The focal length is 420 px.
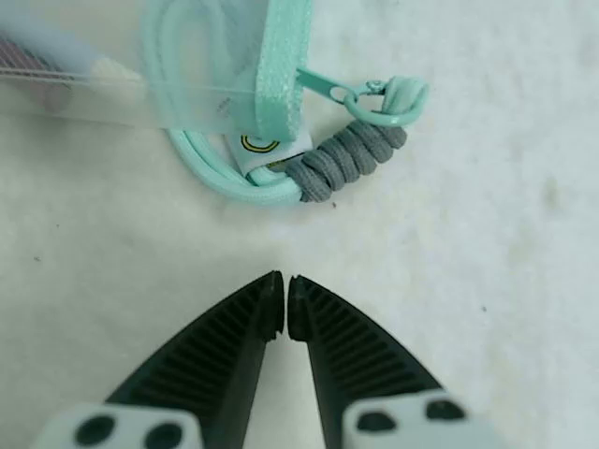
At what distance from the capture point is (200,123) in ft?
0.484

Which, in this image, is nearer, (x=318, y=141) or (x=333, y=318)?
(x=333, y=318)

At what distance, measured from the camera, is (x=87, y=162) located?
0.147 m

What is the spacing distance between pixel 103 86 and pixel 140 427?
0.403ft

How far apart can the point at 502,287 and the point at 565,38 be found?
9.1cm

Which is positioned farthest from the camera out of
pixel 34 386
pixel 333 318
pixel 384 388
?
pixel 34 386

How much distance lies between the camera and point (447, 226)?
14.3cm

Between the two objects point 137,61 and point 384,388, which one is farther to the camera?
point 137,61

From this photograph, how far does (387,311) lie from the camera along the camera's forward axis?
0.141 m

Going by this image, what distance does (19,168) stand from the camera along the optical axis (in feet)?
0.483

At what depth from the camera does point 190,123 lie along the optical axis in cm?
14.8

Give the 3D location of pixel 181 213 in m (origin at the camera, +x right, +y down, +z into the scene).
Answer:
(-0.044, -0.004, 0.145)

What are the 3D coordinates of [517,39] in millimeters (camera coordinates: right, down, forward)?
(73, -65, 149)

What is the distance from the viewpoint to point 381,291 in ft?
0.464

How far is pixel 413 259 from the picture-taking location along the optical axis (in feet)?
0.467

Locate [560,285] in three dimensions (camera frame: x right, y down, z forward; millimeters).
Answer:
(83, 20, 141)

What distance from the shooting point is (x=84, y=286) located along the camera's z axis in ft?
0.469

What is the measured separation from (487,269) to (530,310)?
0.019 meters

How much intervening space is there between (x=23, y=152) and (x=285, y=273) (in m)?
0.101

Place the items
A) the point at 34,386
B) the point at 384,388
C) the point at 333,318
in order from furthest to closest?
the point at 34,386
the point at 333,318
the point at 384,388

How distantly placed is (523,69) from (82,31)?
0.515 ft

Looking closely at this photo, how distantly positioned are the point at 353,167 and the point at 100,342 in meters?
0.103
